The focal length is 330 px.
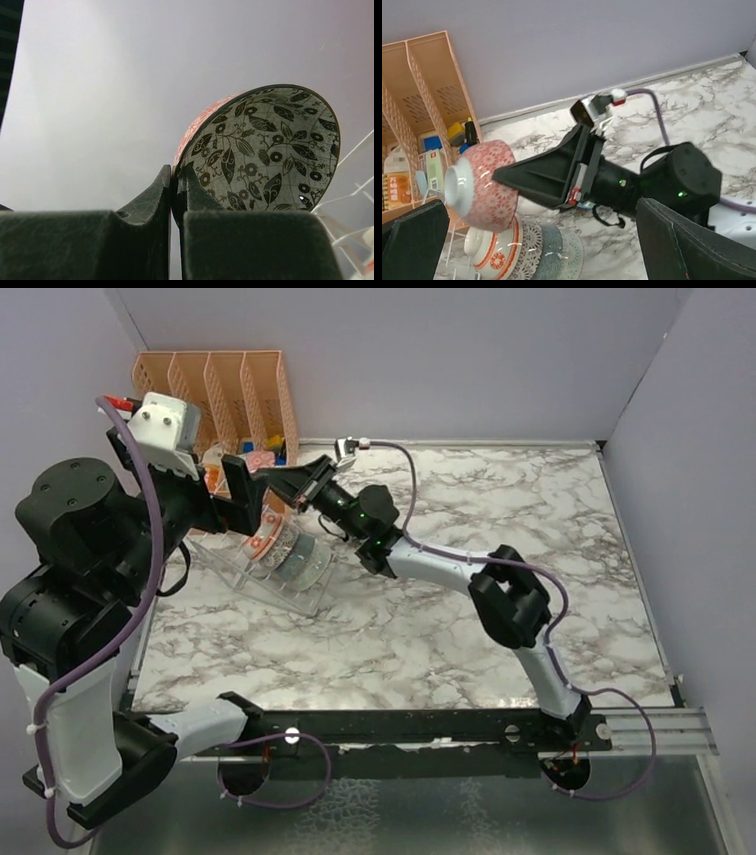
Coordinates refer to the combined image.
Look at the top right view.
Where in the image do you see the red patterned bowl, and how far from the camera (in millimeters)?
(484, 188), 349 millimeters

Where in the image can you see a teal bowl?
(558, 257)

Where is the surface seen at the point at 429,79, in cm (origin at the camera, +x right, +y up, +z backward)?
(-31.4, 13.5, -72.8)

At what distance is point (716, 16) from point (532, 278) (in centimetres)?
82.4

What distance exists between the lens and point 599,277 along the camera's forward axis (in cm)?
61.5

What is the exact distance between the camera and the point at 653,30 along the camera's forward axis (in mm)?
860

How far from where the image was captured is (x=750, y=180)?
0.75 m

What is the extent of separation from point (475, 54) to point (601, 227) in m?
0.47

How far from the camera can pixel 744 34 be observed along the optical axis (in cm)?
100.2

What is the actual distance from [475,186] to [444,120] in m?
0.53

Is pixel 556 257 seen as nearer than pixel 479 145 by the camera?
No

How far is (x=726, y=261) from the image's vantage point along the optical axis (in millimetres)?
75

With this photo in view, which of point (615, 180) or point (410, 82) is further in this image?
point (410, 82)

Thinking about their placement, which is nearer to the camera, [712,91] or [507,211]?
[507,211]

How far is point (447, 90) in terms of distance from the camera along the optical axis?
0.76 m

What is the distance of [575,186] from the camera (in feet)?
1.16

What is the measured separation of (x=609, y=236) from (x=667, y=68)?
1.819 feet

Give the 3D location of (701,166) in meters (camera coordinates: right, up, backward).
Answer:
(0.141, -0.029, -0.347)

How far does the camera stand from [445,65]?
2.354 feet

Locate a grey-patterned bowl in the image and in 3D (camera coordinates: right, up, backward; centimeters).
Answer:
[529,252], at (-5.9, -16.9, -47.3)
